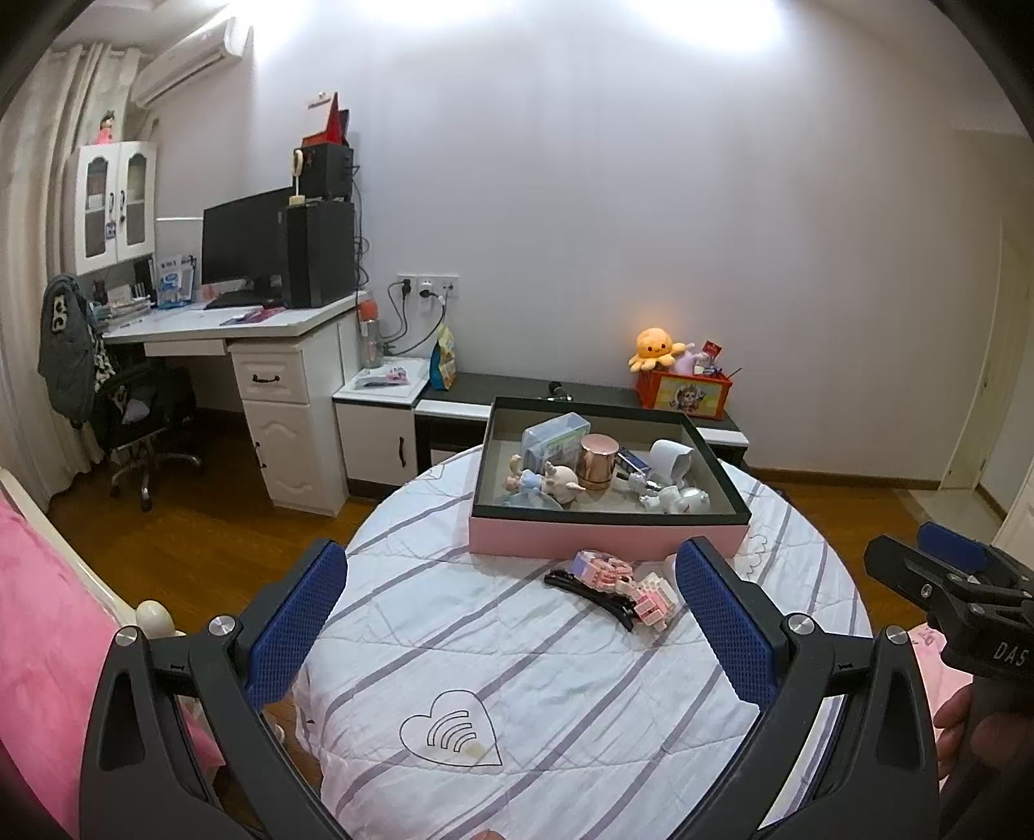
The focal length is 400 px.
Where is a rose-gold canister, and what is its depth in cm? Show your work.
Location: (598, 453)
Edge pixels: (590, 490), (601, 434)
Apparent size = sqrt((601 - 590)**2 + (490 - 434)**2) = 57 px
True size ~ 6.7 cm
Depth = focal length * true size / apparent size = 400 * 6.7 / 57 = 47.0 cm
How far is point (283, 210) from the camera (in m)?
1.020
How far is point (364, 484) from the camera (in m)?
1.455
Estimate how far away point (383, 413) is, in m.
1.289
